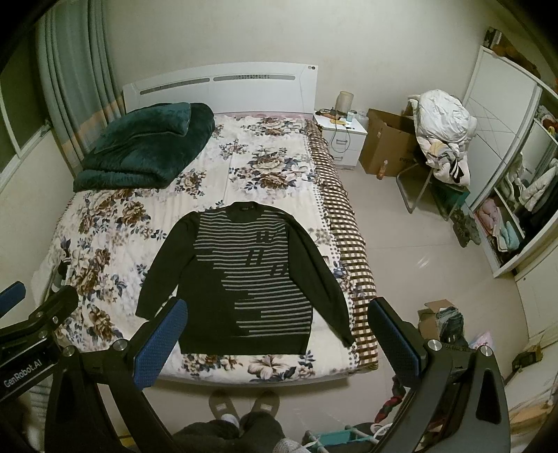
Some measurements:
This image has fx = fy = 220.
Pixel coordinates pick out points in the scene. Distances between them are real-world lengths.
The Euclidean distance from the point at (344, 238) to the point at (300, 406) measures 3 ft.
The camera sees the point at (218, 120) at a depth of 5 ft.
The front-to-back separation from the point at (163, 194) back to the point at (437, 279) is 1 ft.
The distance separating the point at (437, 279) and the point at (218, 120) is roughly 7 ft.
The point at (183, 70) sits 4 ft from the camera.
